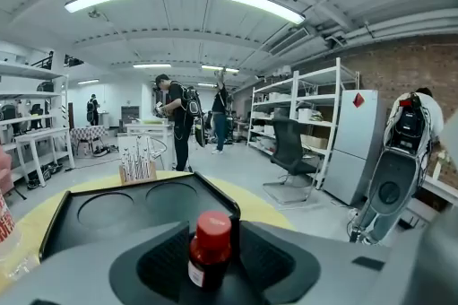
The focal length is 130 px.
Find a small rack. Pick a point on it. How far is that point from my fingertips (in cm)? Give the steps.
Where the fingertips would meet: at (227, 219), depth ≈ 11.0 cm
Small rack: at (136, 167), depth ≈ 34.7 cm
Ahead = object depth - fingertip depth = 34.7 - 11.0 = 23.7 cm
Right of the fingertips ≈ -23.7 cm
Down from the fingertips ≈ -2.4 cm
Distance = √(ahead² + right² + down²) = √(23.7² + (-23.7)² + (-2.4)²) = 33.6 cm
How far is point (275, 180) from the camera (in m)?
2.193
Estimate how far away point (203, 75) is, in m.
4.776
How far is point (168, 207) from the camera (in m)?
0.183
